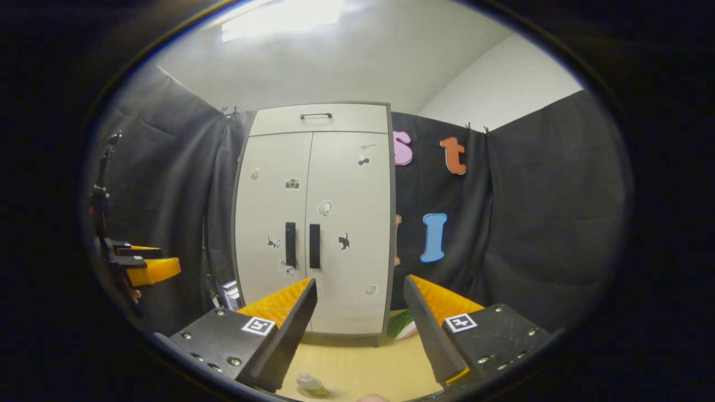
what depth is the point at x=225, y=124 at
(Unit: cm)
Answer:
79.4 cm
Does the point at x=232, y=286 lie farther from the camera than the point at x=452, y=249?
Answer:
No
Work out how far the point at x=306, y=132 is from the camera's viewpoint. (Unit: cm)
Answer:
54.8 cm
